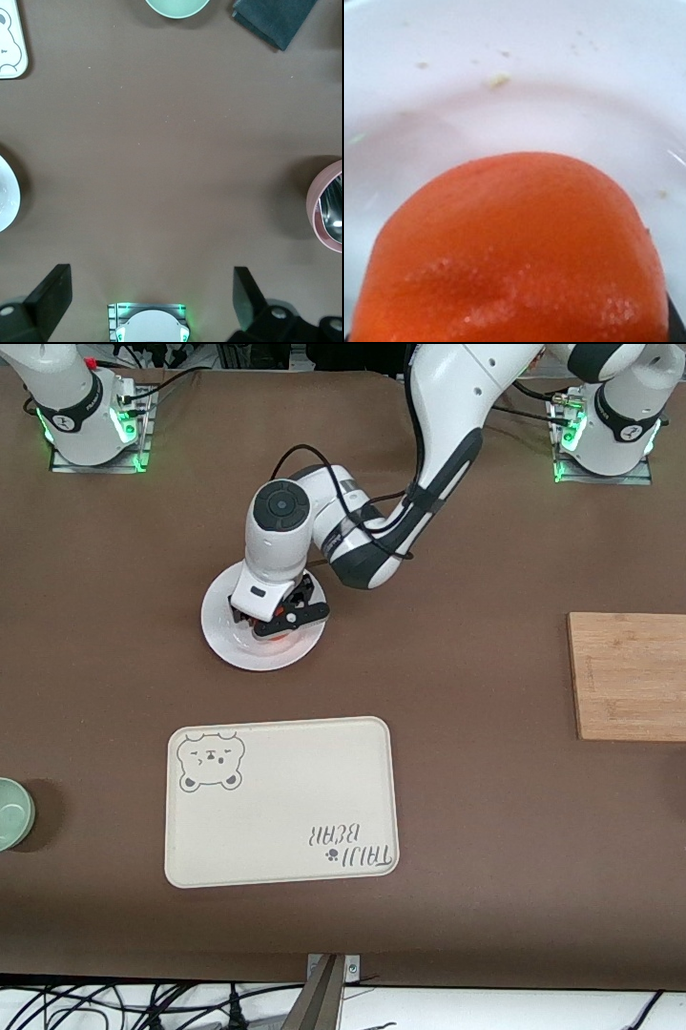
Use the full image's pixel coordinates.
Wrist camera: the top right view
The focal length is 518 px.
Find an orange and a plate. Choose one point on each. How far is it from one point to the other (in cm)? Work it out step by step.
Orange: at (515, 285), depth ≈ 10.1 cm
Plate: at (568, 51), depth ≈ 14.9 cm
Difference across the image ≈ 5.2 cm
Depth difference = 14.9 - 10.1 = 4.8 cm
Total distance = √(difference across the image² + depth difference²) = √(5.2² + 4.8²) = 7.1 cm
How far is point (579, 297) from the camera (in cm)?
10.2
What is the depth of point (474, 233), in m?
0.108
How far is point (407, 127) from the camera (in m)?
0.155
